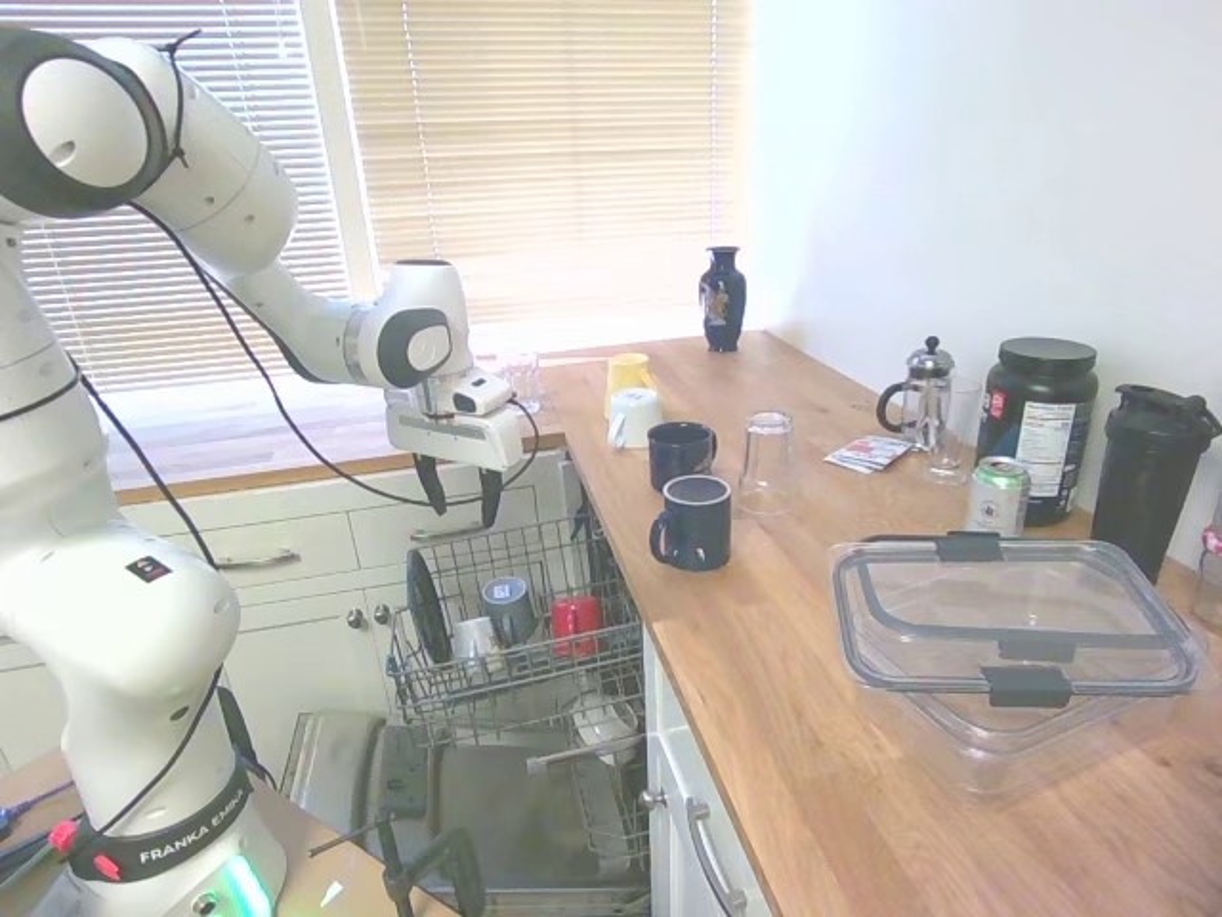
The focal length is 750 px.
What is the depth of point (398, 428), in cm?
99.3
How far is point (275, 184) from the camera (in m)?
0.621
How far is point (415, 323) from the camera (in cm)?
80.4
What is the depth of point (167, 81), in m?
0.535
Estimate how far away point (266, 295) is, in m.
0.768
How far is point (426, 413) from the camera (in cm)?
93.9
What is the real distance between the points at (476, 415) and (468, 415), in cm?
1.1
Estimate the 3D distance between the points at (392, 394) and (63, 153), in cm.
57.2
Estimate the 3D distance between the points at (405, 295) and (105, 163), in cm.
38.6
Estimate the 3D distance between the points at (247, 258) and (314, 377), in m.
0.234
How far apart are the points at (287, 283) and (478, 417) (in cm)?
25.2
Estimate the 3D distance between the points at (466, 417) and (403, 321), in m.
0.153
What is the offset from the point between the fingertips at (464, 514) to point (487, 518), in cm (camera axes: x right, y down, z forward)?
3.7, 0.2, -3.6
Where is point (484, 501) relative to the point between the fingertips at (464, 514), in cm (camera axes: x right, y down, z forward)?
3.4, -2.1, -4.7
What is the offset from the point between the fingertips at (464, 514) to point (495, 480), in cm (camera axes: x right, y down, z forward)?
5.0, -4.9, -5.0
